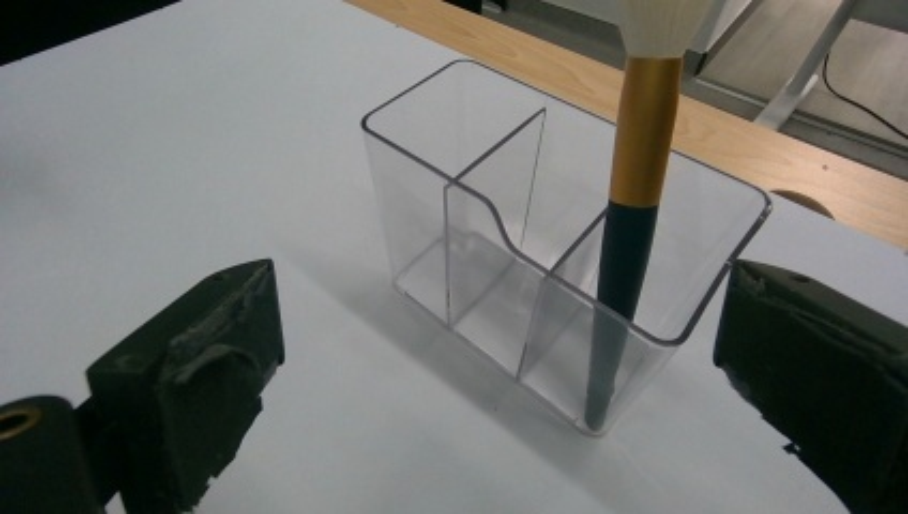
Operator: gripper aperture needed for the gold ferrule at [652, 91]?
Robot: 0.016 meters
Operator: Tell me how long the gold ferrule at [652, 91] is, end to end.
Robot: 0.045 meters
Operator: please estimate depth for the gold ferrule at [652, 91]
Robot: 0.135 meters
